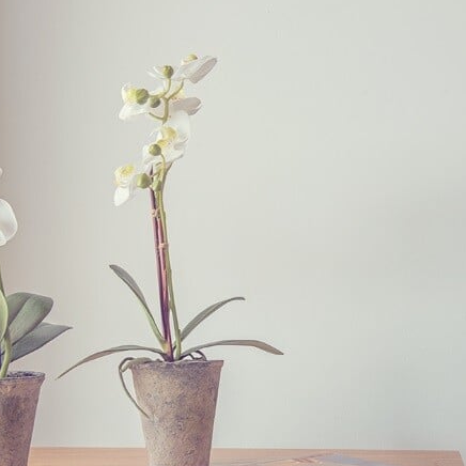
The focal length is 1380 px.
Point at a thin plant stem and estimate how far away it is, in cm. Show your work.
Position in the image: (160, 277)
Edge pixels: (152, 189), (169, 358)
Apparent span = sqrt((169 - 152)^2 + (358 - 189)^2) = 170 px
Physical span: about 16.0 cm
Distance = focal length * physical span / apparent span = 1380 * 16.0 / 170 = 129.9 cm
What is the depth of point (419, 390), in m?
1.557
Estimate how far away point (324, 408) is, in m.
1.575
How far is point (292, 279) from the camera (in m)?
1.571
